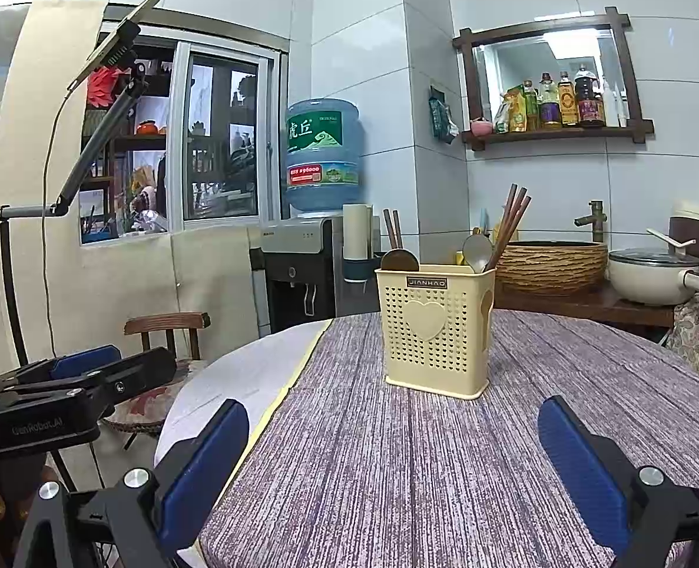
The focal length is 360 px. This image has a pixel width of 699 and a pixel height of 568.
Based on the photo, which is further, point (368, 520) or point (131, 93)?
point (131, 93)

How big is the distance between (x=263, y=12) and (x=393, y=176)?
3.011 feet

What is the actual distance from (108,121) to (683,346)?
3.899ft

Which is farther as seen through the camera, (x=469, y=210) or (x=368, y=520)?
(x=469, y=210)

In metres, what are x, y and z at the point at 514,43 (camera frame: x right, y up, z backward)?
(0.641, 1.002, -1.134)

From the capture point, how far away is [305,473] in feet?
0.955

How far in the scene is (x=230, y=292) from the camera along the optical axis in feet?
3.940

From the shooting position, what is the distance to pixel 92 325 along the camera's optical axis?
0.838m

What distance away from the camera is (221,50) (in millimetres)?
1080

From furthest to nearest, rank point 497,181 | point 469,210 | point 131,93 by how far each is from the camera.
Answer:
point 469,210 → point 497,181 → point 131,93

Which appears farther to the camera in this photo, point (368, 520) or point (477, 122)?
point (477, 122)

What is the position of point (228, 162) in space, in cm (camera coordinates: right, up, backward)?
(-46.1, 45.0, -125.3)

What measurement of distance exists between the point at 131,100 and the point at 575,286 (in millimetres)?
1055

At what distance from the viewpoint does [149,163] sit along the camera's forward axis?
1.099 m

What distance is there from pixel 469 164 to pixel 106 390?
1500 mm

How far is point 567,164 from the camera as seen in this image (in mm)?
1111

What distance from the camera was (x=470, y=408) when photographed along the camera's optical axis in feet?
1.250

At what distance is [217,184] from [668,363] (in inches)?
53.90

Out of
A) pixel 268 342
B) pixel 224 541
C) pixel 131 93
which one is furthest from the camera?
pixel 268 342

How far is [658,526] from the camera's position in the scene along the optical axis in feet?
0.127

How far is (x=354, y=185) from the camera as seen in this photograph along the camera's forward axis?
119.2 cm

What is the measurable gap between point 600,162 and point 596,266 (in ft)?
1.585

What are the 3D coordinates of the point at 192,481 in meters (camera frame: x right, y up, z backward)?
(-0.041, -0.048, -0.075)
